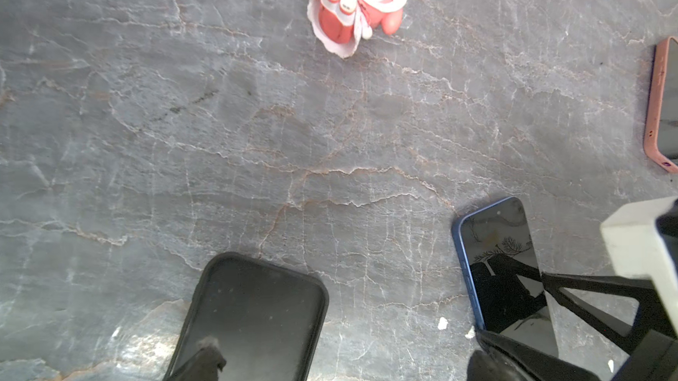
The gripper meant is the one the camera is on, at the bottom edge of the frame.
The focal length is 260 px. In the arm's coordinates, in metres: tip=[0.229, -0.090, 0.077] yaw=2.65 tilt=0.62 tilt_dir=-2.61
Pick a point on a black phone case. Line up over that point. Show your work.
Black phone case: at (259, 306)
Going straight down, the gripper lands at: (301, 308)
Offset right in the picture ~ -0.025 m
Offset up in the picture ~ 0.004 m
Picture right, in the arm's axes = (cos(yaw), sin(yaw)) = (cos(2.65), sin(2.65)) = (-0.882, 0.472)
Picture up, in the arm's axes = (-sin(yaw), cos(yaw)) = (-0.472, -0.882)
Move = offset right * picture right + offset up * picture up = -0.025 * (-0.882, 0.472) + 0.004 * (-0.472, -0.882) = (0.020, -0.015) m
Target = tip + move = (0.229, -0.090) + (0.020, -0.015) = (0.249, -0.105) m
Length of the move = sqrt(0.020**2 + (-0.015)**2) = 0.025 m
Lined up already (within 0.02 m)? 0.025 >= 0.02, so no
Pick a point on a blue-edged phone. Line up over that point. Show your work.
Blue-edged phone: at (491, 235)
Going straight down, the gripper lands at: (301, 308)
Offset right in the picture ~ 0.152 m
Offset up in the picture ~ 0.040 m
Picture right, in the arm's axes = (cos(yaw), sin(yaw)) = (cos(2.65), sin(2.65)) = (-0.882, 0.472)
Picture up, in the arm's axes = (-sin(yaw), cos(yaw)) = (-0.472, -0.882)
Move = offset right * picture right + offset up * picture up = 0.152 * (-0.882, 0.472) + 0.040 * (-0.472, -0.882) = (-0.153, 0.036) m
Target = tip + move = (0.229, -0.090) + (-0.153, 0.036) = (0.076, -0.054) m
Length of the move = sqrt((-0.153)**2 + 0.036**2) = 0.157 m
Lined up already (within 0.02 m)? 0.157 >= 0.02, so no
